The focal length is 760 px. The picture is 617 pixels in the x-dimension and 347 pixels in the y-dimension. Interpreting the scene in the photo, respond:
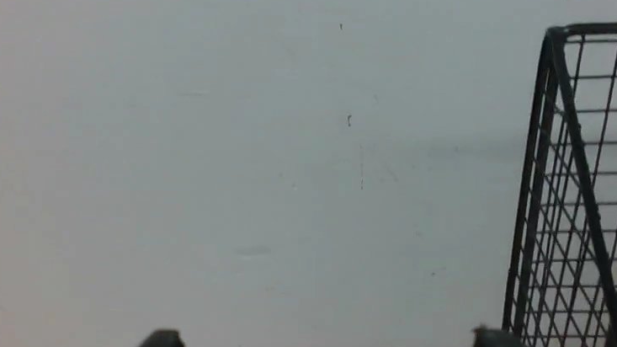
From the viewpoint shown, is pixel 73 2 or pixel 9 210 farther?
pixel 9 210

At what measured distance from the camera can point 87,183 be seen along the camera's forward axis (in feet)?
1.328

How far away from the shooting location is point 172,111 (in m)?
0.387

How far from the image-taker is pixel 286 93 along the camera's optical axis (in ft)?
1.258

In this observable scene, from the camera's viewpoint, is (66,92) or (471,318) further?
(471,318)

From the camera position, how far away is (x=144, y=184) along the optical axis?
40.6 cm

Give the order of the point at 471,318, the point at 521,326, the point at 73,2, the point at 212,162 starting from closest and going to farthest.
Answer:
1. the point at 521,326
2. the point at 73,2
3. the point at 212,162
4. the point at 471,318

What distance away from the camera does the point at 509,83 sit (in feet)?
1.257

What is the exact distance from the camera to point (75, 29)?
367mm

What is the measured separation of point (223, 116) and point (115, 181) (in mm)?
70

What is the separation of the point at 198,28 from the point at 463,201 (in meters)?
0.168

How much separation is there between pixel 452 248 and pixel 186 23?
191mm

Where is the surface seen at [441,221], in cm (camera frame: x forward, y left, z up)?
(42.0, -7.4, -2.7)

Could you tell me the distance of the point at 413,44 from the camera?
14.69 inches

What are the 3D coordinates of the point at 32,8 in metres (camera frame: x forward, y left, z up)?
(0.362, 0.130, 0.077)

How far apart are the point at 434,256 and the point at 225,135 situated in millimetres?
138

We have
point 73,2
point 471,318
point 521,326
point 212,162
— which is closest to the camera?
point 521,326

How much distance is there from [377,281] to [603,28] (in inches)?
8.70

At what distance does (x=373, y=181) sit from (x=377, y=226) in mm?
29

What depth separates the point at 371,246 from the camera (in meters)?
0.427

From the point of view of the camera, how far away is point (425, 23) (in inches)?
14.51

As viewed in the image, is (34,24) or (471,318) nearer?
(34,24)

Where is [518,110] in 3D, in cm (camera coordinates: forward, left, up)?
(39.0, -10.8, 3.2)
